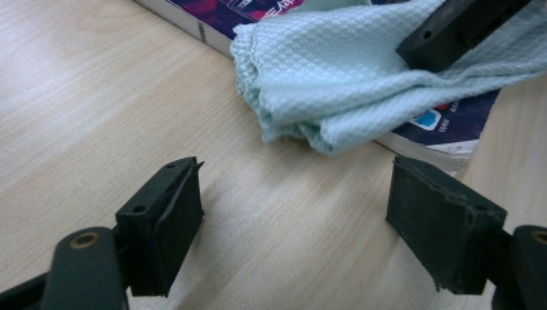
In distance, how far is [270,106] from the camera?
9.2 centimetres

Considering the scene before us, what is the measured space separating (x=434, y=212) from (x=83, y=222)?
4.53 inches

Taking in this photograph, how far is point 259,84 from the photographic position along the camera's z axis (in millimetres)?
102

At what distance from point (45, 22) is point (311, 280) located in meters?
0.20

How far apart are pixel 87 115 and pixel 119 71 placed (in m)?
0.03

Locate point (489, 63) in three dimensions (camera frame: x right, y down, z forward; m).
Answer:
(0.093, -0.039, 0.119)

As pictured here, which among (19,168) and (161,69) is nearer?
(19,168)

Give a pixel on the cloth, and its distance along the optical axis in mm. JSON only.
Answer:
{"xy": [336, 83], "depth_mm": 108}

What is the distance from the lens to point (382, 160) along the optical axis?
0.380ft

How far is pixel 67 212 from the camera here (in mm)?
105

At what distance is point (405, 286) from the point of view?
3.64 inches

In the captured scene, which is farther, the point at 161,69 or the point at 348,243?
the point at 161,69

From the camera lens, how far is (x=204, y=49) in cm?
14.8

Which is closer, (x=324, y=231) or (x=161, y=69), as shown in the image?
(x=324, y=231)

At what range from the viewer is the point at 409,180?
7.7 cm

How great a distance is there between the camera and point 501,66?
0.12 meters

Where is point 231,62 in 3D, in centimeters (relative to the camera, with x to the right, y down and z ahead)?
(-2.2, -4.8, 14.4)

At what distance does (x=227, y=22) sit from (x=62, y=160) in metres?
0.10
